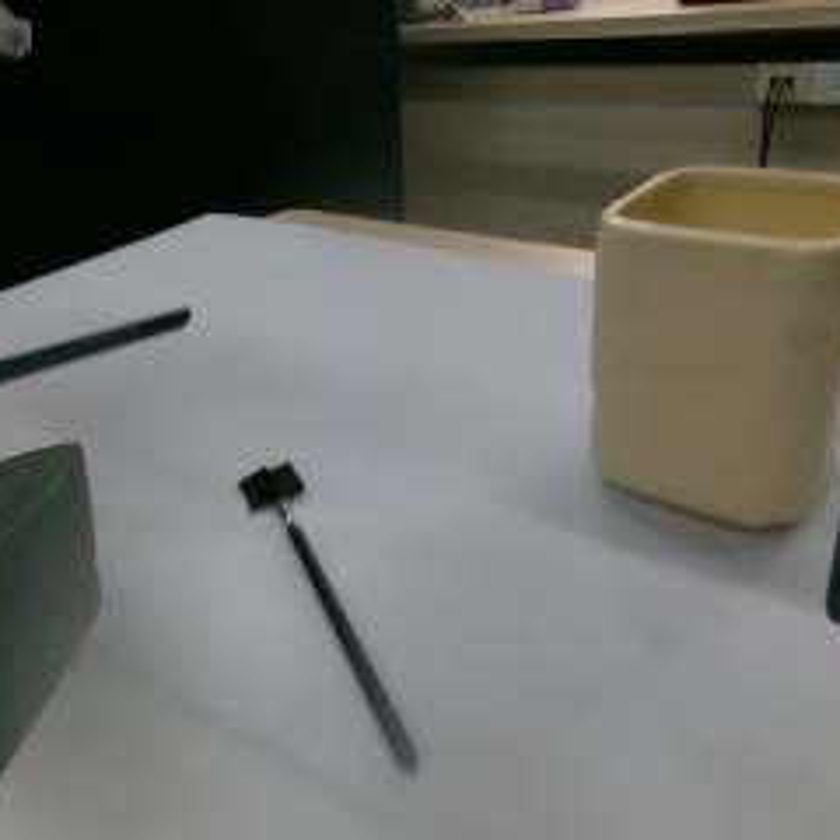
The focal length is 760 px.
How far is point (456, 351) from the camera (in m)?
0.428
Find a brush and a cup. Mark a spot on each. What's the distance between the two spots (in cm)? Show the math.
Brush: at (341, 631), depth ≈ 25.1 cm
Cup: at (740, 341), depth ≈ 23.7 cm
Gap in the image plane ≈ 15.7 cm
Depth gap = 25.1 - 23.7 = 1.4 cm
Total distance = √(gap in the image plane² + depth gap²) = √(15.7² + 1.4²) = 15.8 cm
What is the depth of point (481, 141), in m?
1.716
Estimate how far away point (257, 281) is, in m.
0.563
